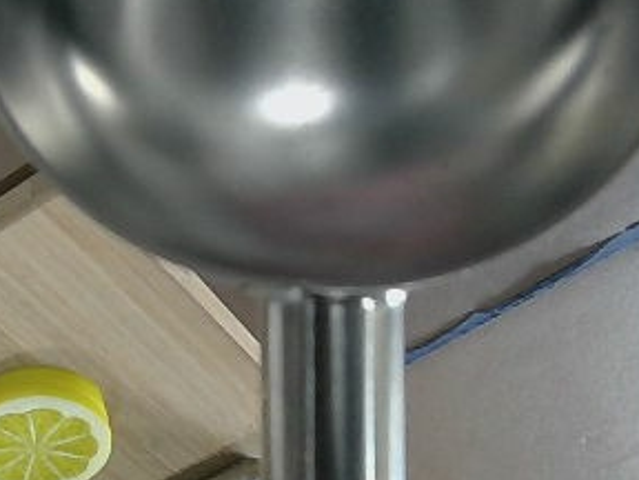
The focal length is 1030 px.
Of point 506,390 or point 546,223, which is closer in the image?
point 546,223

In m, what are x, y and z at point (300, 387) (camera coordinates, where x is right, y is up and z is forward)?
(-0.002, -0.015, 0.106)

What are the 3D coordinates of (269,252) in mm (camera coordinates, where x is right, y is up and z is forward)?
(-5, -1, 101)

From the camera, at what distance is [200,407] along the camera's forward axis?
1.384 ft

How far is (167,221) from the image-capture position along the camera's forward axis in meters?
0.10

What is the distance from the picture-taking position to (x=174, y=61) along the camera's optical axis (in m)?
0.09

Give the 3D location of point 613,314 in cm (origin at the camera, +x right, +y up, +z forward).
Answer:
(13.2, -3.4, 47.7)

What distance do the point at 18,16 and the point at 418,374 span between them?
1.265 ft

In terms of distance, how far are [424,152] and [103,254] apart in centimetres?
27.7

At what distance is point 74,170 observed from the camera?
0.342ft

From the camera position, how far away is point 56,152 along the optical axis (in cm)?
10.4

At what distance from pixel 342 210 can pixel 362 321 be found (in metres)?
0.01

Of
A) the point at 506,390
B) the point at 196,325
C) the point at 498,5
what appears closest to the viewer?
the point at 498,5

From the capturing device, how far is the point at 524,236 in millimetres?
110

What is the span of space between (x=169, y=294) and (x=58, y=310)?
0.04 metres

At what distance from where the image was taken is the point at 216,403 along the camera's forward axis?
0.42 meters

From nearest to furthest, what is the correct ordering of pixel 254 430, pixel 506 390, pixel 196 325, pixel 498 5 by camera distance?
1. pixel 498 5
2. pixel 196 325
3. pixel 254 430
4. pixel 506 390

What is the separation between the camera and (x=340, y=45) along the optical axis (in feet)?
0.30

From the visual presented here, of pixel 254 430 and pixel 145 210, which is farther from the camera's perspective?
pixel 254 430

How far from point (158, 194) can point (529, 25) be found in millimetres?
38

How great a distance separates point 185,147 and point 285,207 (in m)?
0.01

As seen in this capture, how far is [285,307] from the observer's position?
107 millimetres

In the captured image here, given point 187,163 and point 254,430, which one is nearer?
point 187,163
